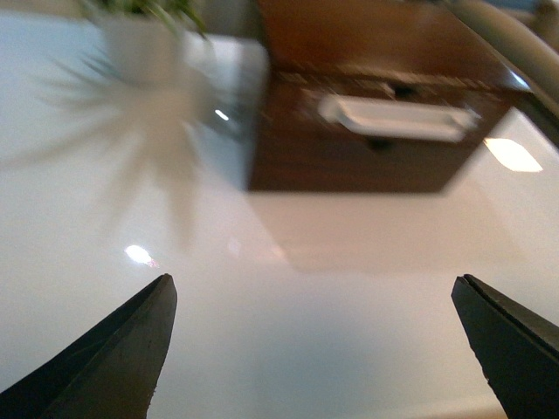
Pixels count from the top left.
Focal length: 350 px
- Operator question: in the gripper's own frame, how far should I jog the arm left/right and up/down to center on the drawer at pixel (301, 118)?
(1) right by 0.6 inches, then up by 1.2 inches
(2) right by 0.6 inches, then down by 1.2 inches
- (2) right by 0.6 inches, then down by 1.2 inches
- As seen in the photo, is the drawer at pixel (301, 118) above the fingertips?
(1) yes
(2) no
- (1) yes
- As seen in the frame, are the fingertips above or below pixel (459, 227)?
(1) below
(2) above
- (1) below
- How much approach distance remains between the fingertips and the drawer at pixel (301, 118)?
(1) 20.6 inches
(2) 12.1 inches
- (2) 12.1 inches
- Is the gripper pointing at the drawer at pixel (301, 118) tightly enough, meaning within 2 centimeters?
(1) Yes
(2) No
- (2) No
